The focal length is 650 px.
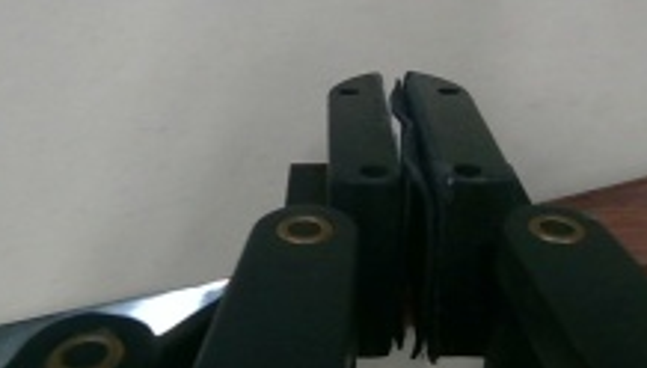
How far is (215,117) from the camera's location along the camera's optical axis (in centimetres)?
12.7

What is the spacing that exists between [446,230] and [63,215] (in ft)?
0.267

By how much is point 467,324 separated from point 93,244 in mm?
76

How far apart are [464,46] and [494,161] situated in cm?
4.7

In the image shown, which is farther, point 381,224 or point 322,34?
point 322,34

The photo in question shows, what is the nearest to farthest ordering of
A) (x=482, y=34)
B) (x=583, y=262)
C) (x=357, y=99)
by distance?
(x=583, y=262)
(x=357, y=99)
(x=482, y=34)

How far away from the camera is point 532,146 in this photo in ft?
0.374

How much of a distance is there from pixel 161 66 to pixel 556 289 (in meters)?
0.095

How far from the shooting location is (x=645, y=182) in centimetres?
10.7

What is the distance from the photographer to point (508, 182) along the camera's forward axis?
0.078 meters

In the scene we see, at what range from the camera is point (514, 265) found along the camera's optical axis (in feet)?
0.229

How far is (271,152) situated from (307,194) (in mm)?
34

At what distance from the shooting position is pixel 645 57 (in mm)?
115

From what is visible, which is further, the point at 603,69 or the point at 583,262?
the point at 603,69

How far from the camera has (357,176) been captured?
8.1cm

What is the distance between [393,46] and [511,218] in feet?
0.191

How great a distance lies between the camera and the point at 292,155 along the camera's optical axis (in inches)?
4.79

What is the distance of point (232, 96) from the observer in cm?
12.8

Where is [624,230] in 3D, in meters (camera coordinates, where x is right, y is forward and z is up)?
(0.049, 0.102, -0.007)

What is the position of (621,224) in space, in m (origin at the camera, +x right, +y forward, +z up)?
(0.049, 0.103, -0.007)

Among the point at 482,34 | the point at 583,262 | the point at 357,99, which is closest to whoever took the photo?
the point at 583,262

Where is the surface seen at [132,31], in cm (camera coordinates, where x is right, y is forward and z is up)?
(-4.0, 13.6, 3.2)

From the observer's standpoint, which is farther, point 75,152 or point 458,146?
point 75,152
